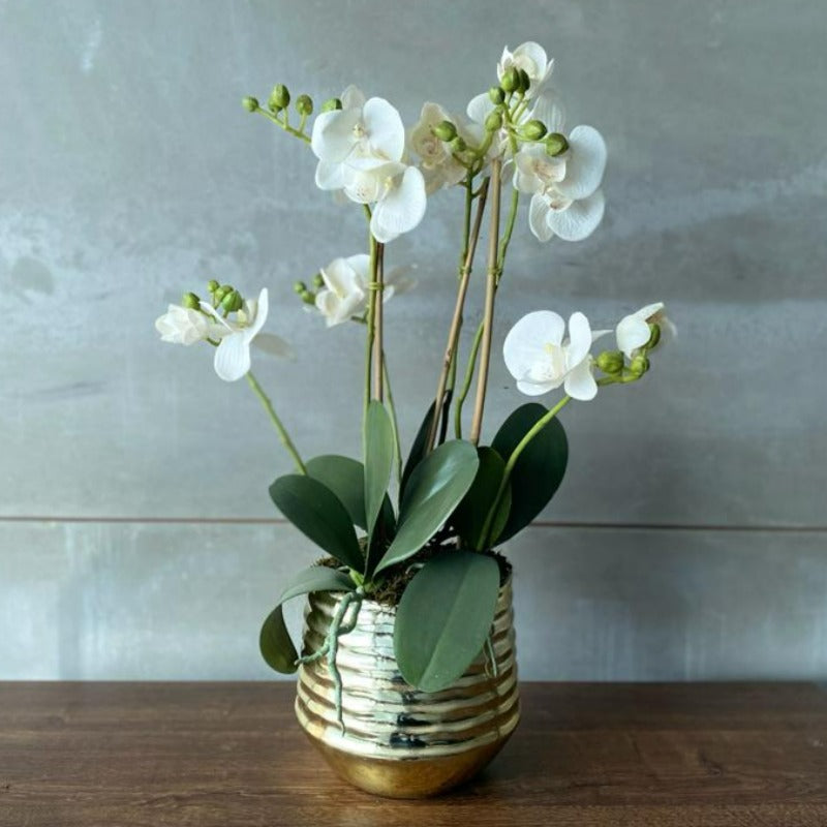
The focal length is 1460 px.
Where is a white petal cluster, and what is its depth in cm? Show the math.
Pixel: (370, 163)
Opposite edges: (341, 97), (407, 230)
Apparent span = sqrt((407 - 341)^2 + (230 - 97)^2) = 148 px
True span ≈ 9.4 cm
Depth = focal length * true span / apparent span = 1460 * 9.4 / 148 = 92.7 cm
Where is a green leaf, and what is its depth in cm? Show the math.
Pixel: (445, 618)
Opposite edges: (415, 685), (475, 552)
Apparent span = sqrt((475 - 415)^2 + (685 - 552)^2) = 146 px
True span ≈ 9.3 cm
Depth = focal length * true span / apparent span = 1460 * 9.3 / 146 = 93.0 cm
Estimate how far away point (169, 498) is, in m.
1.24
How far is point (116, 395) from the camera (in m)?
1.23
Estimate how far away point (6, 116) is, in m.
1.19
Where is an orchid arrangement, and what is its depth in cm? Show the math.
Pixel: (544, 358)
Opposite edges: (404, 673), (502, 53)
Apparent span = sqrt((502 - 404)^2 + (673 - 53)^2) = 628 px
True span ≈ 41.5 cm
Depth = focal length * true span / apparent span = 1460 * 41.5 / 628 = 96.5 cm
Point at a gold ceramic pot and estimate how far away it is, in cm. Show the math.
Pixel: (403, 712)
Opposite edges: (298, 685), (515, 725)
Apparent span = sqrt((515 - 298)^2 + (725 - 685)^2) = 221 px
True span ≈ 14.7 cm
Depth = focal length * true span / apparent span = 1460 * 14.7 / 221 = 97.1 cm
